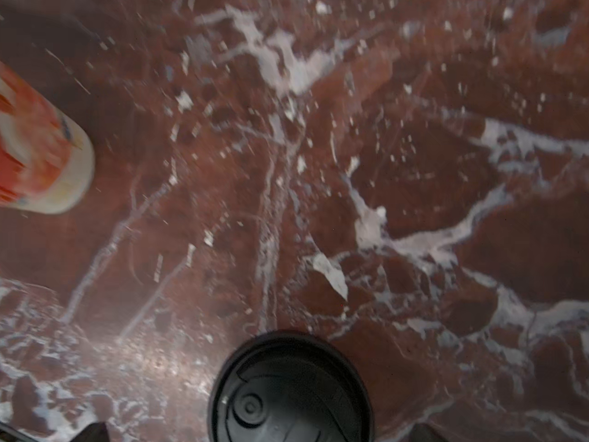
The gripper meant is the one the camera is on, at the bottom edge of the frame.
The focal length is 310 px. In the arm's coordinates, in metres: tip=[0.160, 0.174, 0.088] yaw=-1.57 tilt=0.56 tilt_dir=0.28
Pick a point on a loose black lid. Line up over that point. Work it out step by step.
Loose black lid: at (290, 422)
Where the gripper would land: (278, 376)
Gap right in the image ≈ 0.006 m
Gap up in the image ≈ -0.021 m
Image right, in the arm's axes = (cos(yaw), sin(yaw)) = (cos(-1.57), sin(-1.57)) = (0.001, -1.000)
Image up, in the arm's axes = (-sin(yaw), cos(yaw)) = (1.000, 0.001)
Move = gap right × image right + gap up × image up = 0.006 × (0.001, -1.000) + (-0.021) × (1.000, 0.001) = (-0.021, -0.006) m
Goal = tip + move = (0.160, 0.174) + (-0.021, -0.006) = (0.139, 0.168) m
Length of the move = √((-0.021)² + (-0.006)²) = 0.022 m
Already lined up (within 0.02 m)? 0.022 ≥ 0.02, so no
